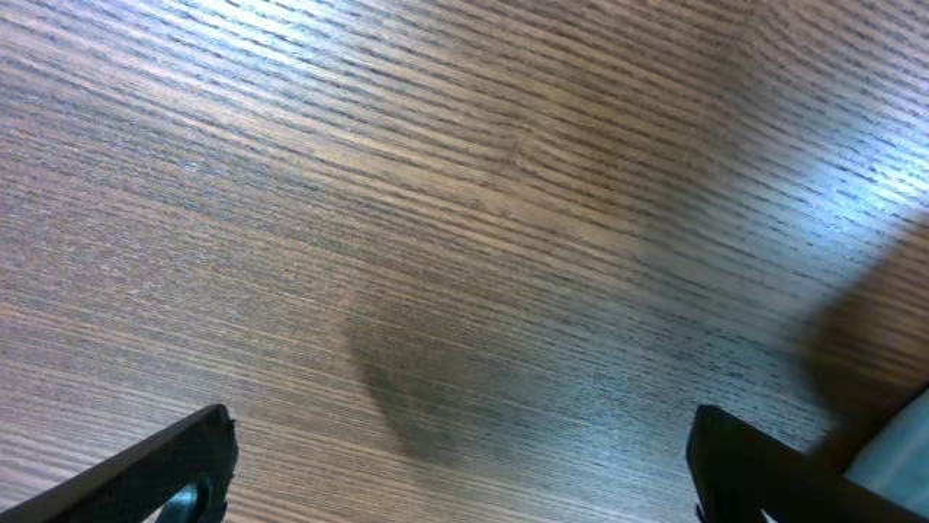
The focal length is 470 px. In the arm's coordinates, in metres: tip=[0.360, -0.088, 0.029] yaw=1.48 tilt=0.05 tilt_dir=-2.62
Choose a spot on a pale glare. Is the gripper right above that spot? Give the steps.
Pale glare: at (886, 160)
Going straight down, the gripper lands at: (466, 325)
Offset right in the image ~ 0.098 m
Offset up in the image ~ 0.048 m
Image right, in the arm's axes = (cos(yaw), sin(yaw)) = (cos(1.48), sin(1.48)) = (0.091, 0.996)
Image up, in the arm's axes = (-sin(yaw), cos(yaw)) = (-0.996, 0.091)
Move = offset right * image right + offset up * image up = 0.098 * (0.091, 0.996) + 0.048 * (-0.996, 0.091) = (-0.039, 0.102) m
Goal = tip + move = (0.360, -0.088) + (-0.039, 0.102) = (0.321, 0.014) m
Distance to move = sqrt((-0.039)**2 + 0.102**2) = 0.109 m
Lined up (within 0.02 m)? 0.109 >= 0.02, so no
